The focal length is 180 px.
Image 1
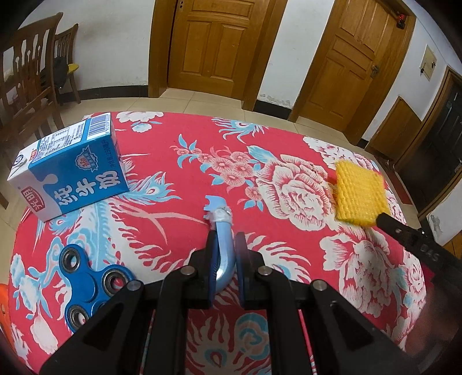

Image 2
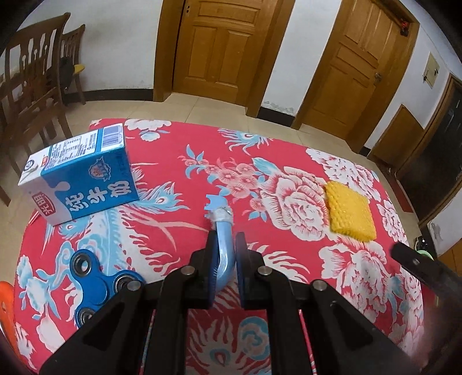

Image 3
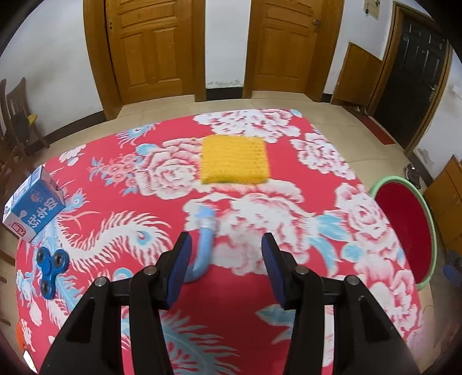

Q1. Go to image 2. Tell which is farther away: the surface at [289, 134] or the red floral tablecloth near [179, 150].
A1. the surface at [289, 134]

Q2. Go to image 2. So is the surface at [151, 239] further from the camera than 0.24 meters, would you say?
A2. no

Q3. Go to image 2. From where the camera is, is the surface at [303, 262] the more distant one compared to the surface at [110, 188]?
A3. yes

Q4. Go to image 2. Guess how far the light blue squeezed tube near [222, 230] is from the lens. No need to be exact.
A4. about 0.12 meters

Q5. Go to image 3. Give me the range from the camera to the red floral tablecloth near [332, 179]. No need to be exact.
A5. about 0.22 meters

